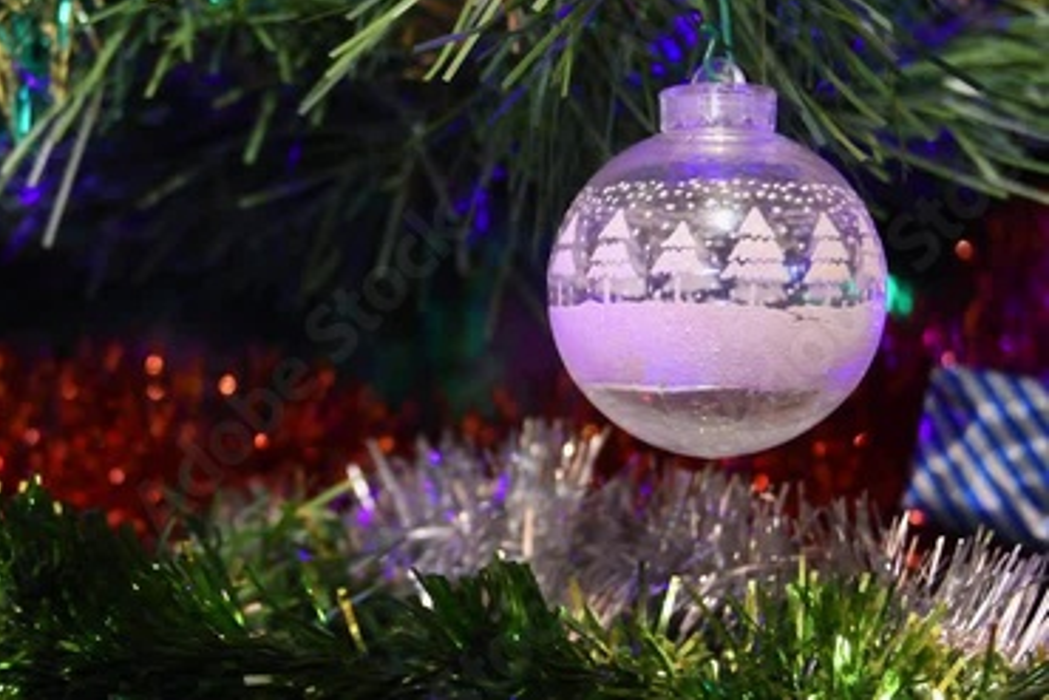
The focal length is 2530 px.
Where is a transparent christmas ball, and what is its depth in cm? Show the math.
Position in the image: (718, 279)
Edges: (710, 457), (724, 83)
Size in the image = √((724 - 710)² + (457 - 83)²) = 374 px
True size ≈ 6.6 cm
Depth = focal length · true size / size in the image = 2530 · 6.6 / 374 = 44.6 cm
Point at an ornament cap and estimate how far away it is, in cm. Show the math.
Position in the image: (718, 106)
Edges: (662, 106), (778, 103)
Size in the image = √((778 - 662)² + (106 - 103)²) = 116 px
True size ≈ 2.1 cm
Depth = focal length · true size / size in the image = 2530 · 2.1 / 116 = 45.8 cm
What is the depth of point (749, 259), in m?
0.438
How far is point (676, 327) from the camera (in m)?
0.442
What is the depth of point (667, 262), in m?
0.441
